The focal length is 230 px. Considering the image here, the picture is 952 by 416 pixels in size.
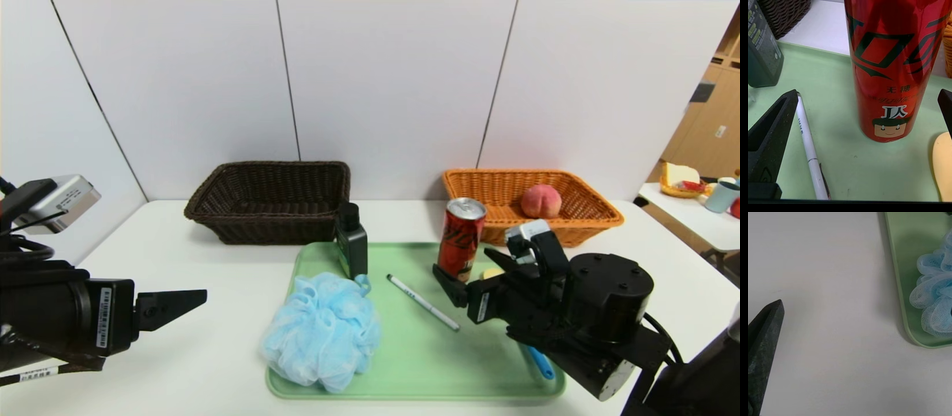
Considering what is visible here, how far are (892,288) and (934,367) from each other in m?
0.115

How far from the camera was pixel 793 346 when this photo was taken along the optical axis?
26.4cm

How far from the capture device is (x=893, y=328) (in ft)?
0.944

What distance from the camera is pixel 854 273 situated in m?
0.289

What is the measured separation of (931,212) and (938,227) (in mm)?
24

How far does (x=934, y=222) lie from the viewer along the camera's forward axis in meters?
0.316

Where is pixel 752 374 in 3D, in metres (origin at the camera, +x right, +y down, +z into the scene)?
(-0.034, 0.021, 0.079)

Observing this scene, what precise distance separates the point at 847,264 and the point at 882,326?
91 millimetres

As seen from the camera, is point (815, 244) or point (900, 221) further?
point (900, 221)

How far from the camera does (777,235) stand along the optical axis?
27.9cm

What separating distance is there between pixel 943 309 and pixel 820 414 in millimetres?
178

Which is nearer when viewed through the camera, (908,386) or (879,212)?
(908,386)

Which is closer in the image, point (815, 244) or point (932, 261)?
point (932, 261)

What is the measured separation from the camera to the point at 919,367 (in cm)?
28.7

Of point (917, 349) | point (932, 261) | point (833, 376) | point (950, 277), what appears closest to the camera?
point (950, 277)

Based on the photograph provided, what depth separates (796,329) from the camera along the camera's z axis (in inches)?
10.53

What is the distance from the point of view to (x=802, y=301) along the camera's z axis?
273 mm

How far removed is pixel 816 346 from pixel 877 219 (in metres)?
0.187

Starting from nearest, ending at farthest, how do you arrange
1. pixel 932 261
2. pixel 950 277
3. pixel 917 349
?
pixel 950 277 < pixel 932 261 < pixel 917 349

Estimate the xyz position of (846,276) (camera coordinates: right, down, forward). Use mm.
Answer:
(-4, -48, 287)

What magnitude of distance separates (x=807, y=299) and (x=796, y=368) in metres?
0.083

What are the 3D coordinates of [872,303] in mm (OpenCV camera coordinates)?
(28, -13, 287)

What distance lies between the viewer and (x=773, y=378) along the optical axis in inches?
10.07
